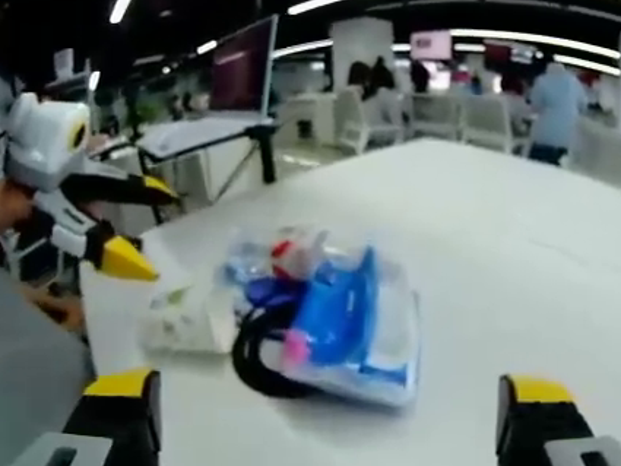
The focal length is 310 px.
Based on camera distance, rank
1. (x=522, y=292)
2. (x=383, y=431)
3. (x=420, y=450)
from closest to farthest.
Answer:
(x=420, y=450) < (x=383, y=431) < (x=522, y=292)

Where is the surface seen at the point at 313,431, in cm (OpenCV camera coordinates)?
(0.1, 15.0, 19.9)

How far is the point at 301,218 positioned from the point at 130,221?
54.66 inches

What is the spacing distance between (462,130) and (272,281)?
2.633 m

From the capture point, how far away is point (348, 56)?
15.093 ft

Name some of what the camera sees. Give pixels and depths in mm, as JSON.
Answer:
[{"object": "cup", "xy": [181, 319], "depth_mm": 249}]

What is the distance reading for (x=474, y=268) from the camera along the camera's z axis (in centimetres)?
36.1

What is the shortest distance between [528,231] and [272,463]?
49.9 cm

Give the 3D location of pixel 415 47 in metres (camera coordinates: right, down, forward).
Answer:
(1.227, -2.227, 3.057)

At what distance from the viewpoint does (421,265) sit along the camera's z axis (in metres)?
0.382

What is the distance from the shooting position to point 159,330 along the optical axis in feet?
0.821

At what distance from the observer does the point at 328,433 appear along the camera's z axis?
0.197 metres

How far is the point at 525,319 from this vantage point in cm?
26.7

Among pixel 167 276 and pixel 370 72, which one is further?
pixel 370 72

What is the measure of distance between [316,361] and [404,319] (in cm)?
7.0

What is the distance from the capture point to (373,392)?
18.9 centimetres

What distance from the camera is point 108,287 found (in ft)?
1.270

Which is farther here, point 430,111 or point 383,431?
point 430,111
